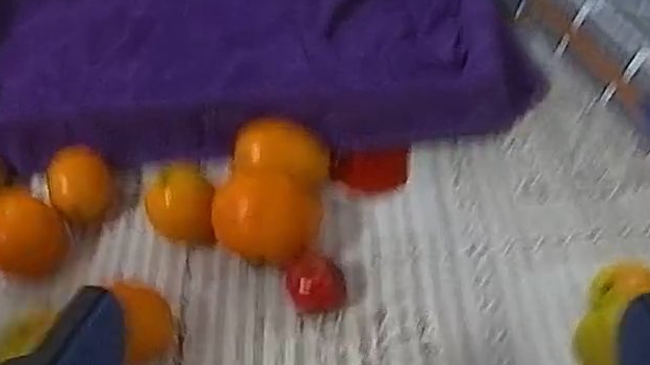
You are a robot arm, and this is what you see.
The width of the orange @ <264, 216> is 1.7 inches.
Between the purple towel @ <149, 43> and the orange @ <264, 216>, the one closer to the camera is the orange.
